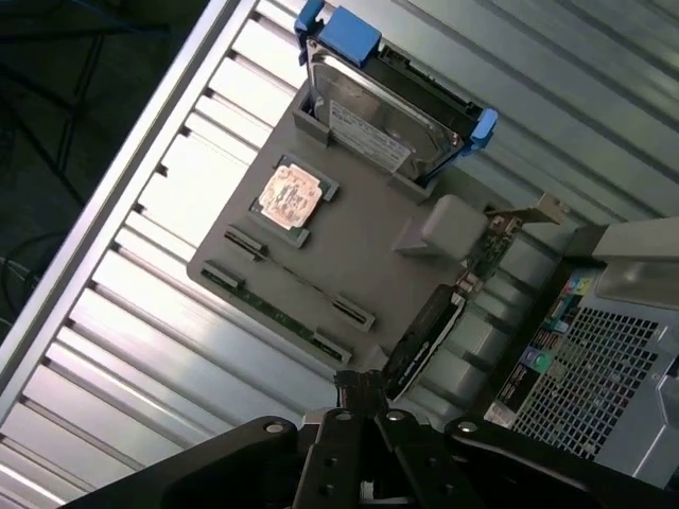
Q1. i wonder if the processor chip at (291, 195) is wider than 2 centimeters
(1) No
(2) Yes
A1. 2

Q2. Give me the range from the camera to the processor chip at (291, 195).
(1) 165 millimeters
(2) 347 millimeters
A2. 2

